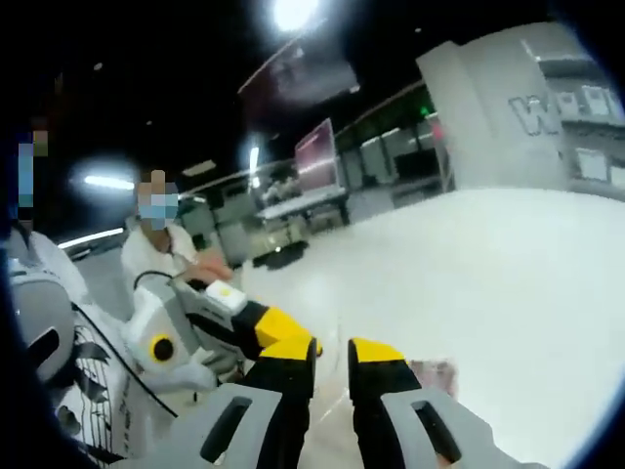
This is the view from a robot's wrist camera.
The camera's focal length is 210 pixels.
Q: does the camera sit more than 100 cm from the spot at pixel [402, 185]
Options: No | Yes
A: Yes
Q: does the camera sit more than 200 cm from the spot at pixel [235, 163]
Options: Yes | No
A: Yes
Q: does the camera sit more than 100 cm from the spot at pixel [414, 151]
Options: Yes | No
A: Yes
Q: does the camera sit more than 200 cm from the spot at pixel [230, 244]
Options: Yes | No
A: Yes
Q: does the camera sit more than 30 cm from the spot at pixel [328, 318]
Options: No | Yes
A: No
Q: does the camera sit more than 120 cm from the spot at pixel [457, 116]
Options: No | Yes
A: Yes
